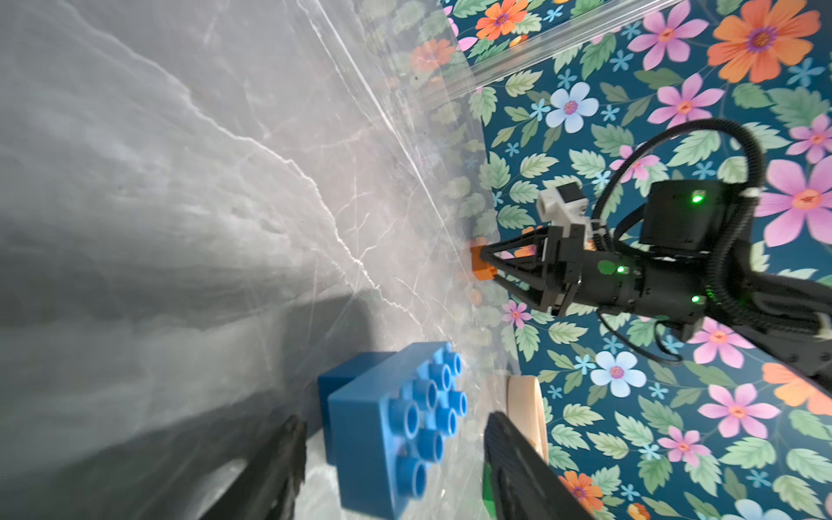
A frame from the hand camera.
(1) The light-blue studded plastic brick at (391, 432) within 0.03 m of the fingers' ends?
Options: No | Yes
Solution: Yes
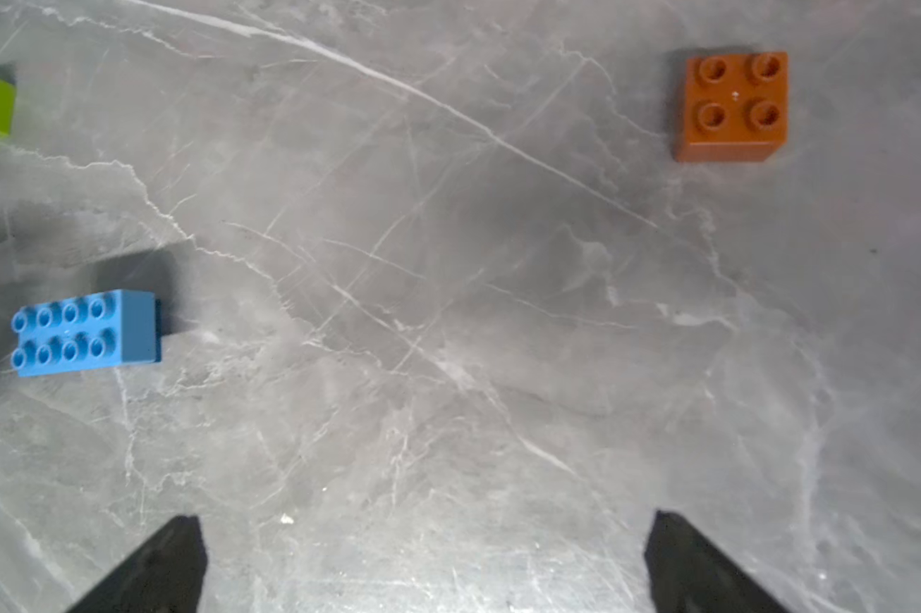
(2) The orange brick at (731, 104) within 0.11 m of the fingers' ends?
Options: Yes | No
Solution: No
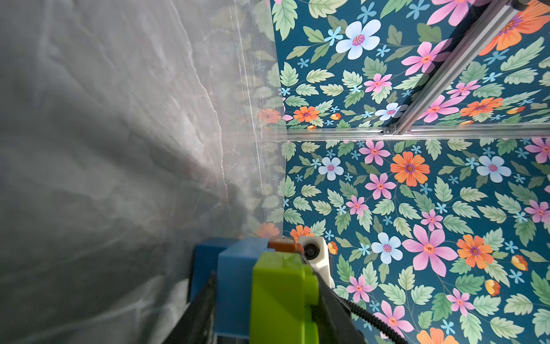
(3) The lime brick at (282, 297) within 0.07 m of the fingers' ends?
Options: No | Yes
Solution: Yes
